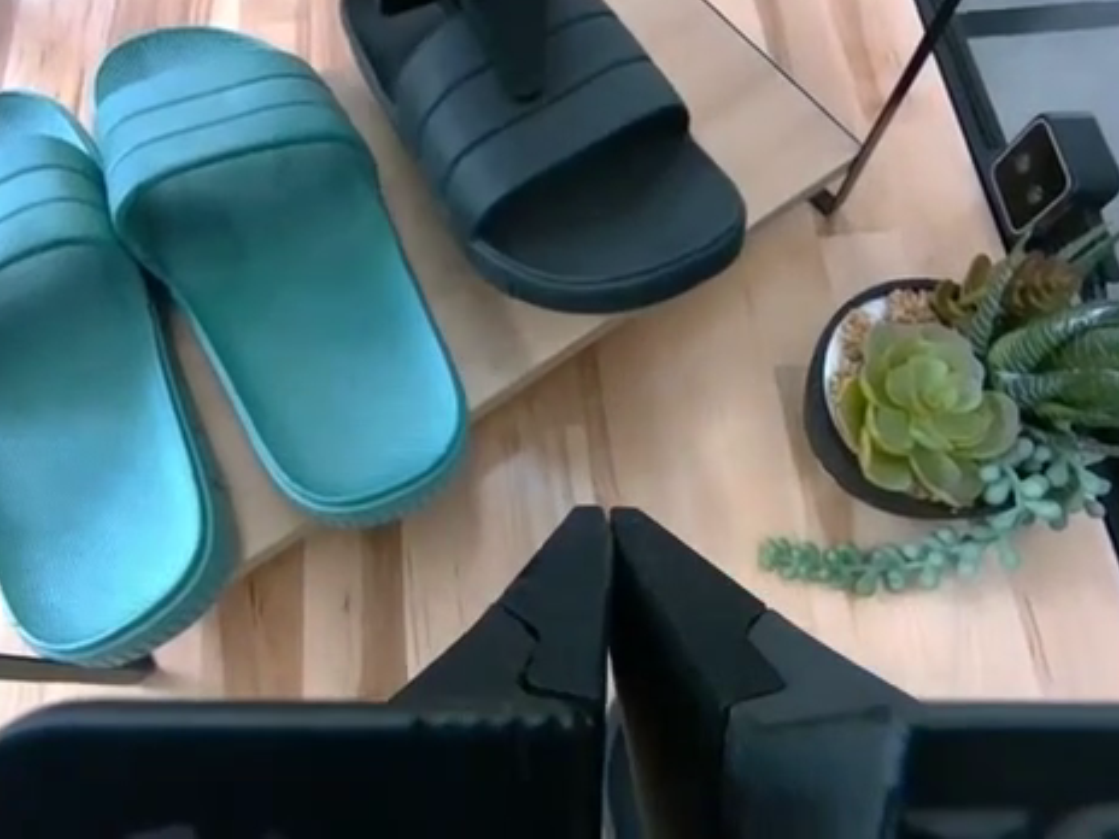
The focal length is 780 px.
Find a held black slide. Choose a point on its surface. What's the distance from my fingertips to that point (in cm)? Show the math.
Where the fingertips would meet: at (620, 548), depth ≈ 11.0 cm
Held black slide: at (555, 143), depth ≈ 26.4 cm
Forward = object depth - fingertip depth = 26.4 - 11.0 = 15.4 cm
Right of the fingertips ≈ -0.8 cm
Down from the fingertips ≈ -11.0 cm
Total distance = √(forward² + right² + down²) = √(15.4² + (-0.8)² + (-11.0)²) = 18.9 cm
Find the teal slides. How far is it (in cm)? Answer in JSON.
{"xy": [133, 333], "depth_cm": 29.6}
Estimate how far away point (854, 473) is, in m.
0.33
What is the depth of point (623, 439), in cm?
36.6
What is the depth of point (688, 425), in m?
0.37
